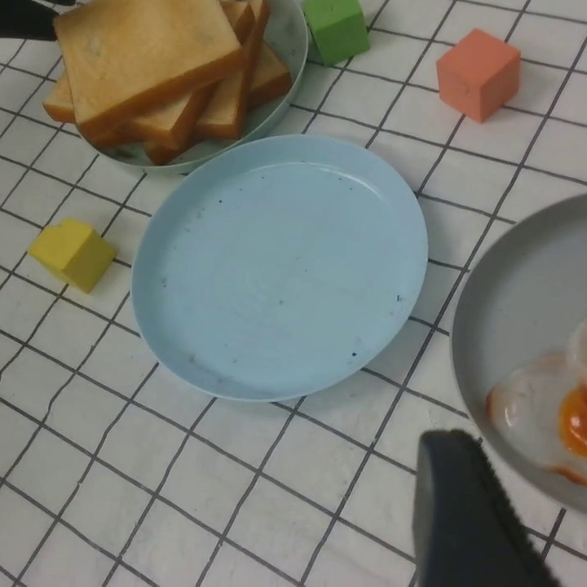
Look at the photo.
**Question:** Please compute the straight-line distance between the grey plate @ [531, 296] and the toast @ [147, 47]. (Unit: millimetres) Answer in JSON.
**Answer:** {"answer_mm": 298}

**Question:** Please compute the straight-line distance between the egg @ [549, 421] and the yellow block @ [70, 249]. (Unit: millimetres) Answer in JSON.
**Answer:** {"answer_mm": 306}

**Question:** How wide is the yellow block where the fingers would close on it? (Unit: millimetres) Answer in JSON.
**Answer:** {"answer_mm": 48}

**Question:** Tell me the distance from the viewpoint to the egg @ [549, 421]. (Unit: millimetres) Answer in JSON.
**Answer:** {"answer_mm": 372}

